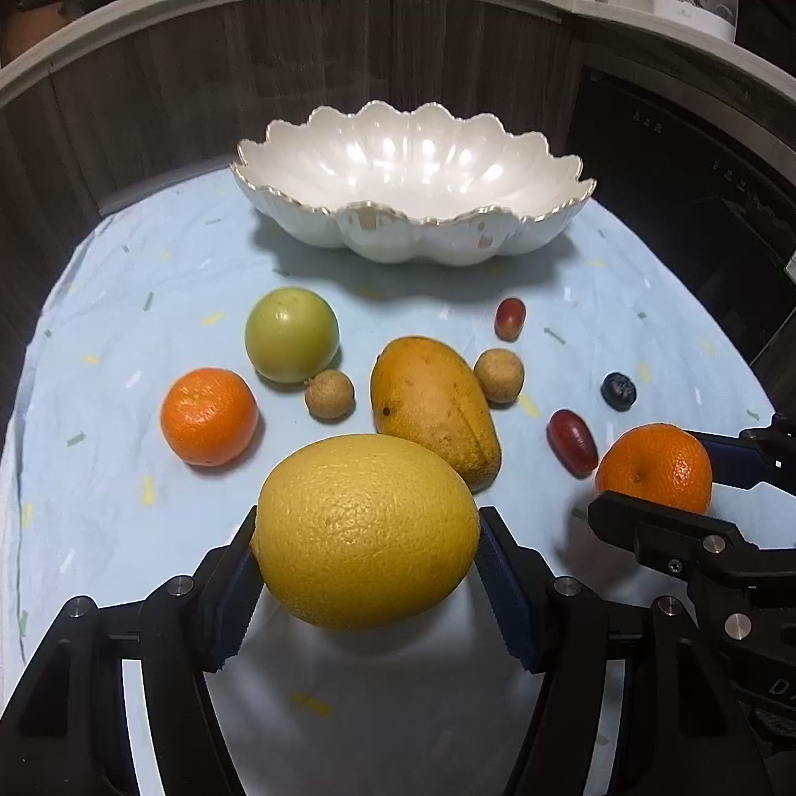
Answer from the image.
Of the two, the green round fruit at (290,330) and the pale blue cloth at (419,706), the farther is the green round fruit.
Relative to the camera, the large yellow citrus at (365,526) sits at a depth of 76 millimeters.
